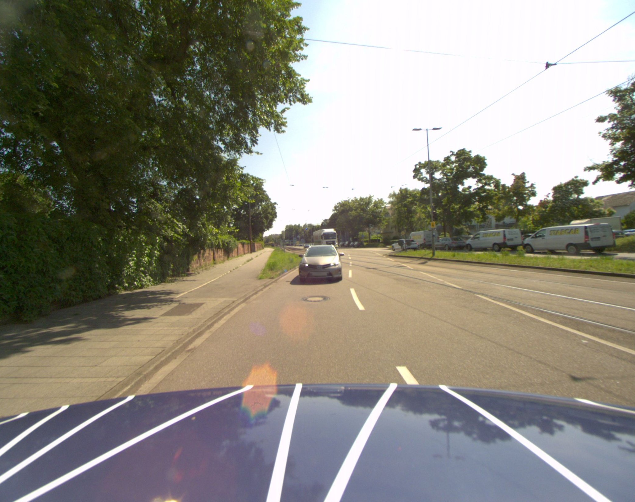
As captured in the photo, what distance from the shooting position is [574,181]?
153 feet

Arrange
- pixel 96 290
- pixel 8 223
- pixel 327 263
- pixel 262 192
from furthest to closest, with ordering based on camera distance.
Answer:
pixel 262 192 > pixel 327 263 > pixel 96 290 > pixel 8 223

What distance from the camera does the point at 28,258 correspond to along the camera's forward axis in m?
5.52

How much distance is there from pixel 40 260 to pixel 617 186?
27737mm

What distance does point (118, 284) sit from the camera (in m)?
8.36

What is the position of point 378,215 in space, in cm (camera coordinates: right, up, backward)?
(1449, 865, -6960)

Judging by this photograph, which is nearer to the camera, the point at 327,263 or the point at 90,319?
the point at 90,319

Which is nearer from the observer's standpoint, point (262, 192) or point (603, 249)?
point (603, 249)

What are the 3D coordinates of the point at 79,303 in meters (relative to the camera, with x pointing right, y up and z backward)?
(-6.21, -1.37, -6.90)

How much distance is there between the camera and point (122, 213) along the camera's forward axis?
9433 mm

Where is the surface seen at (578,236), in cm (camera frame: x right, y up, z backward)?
(1643, 95, -1885)

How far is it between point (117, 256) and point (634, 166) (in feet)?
88.9

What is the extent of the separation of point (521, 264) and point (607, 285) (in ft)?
14.9

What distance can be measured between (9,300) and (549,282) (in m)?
14.5

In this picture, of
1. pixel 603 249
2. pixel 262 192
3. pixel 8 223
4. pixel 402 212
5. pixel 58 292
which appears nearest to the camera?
pixel 8 223

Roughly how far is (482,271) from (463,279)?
9.85 feet

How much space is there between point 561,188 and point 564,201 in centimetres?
392

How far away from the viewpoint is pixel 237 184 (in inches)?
341

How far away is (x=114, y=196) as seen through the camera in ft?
28.4

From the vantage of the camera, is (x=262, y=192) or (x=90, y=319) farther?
(x=262, y=192)

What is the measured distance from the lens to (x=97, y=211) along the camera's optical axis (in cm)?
791

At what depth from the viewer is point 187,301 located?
7.77 meters

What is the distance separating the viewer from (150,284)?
1086cm
